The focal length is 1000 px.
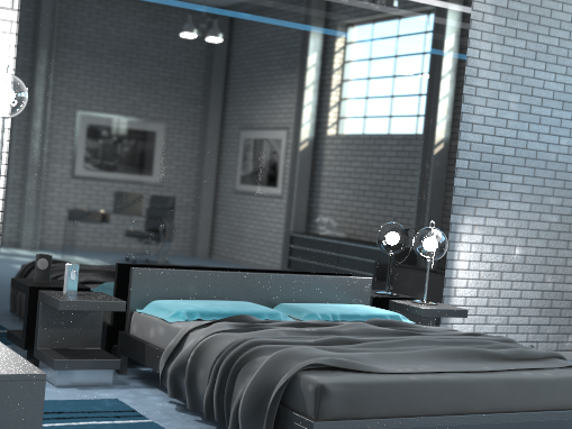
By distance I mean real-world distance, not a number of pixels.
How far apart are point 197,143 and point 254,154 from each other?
1.42 ft

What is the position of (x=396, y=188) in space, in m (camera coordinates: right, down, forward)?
(0.80, -0.19, 7.32)

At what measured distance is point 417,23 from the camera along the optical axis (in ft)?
24.0

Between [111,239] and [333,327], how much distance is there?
5.09ft

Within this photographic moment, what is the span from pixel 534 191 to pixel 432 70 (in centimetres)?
153

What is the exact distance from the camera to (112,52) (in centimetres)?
613

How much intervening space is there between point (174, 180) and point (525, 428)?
2.74 metres

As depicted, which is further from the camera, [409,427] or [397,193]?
[397,193]

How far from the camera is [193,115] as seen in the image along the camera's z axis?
6444 millimetres

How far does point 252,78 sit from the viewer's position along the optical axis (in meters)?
6.65

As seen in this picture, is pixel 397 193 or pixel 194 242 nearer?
pixel 194 242

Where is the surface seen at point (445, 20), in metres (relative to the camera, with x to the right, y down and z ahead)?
(1.18, -1.44, 7.44)

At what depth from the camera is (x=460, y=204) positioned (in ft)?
25.7

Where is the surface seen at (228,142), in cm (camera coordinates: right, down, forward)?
(-38, -48, 659)

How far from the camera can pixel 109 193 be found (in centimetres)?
619

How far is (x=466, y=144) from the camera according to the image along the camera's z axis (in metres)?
7.83

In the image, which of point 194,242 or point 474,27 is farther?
point 474,27

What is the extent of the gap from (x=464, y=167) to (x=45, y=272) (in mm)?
3462

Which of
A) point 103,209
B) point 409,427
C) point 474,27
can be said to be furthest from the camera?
point 474,27

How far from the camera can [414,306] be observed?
22.9 ft

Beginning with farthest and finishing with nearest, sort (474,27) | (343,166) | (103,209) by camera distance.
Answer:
(474,27), (343,166), (103,209)

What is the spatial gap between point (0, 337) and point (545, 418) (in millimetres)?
3144

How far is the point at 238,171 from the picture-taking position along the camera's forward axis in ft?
21.8
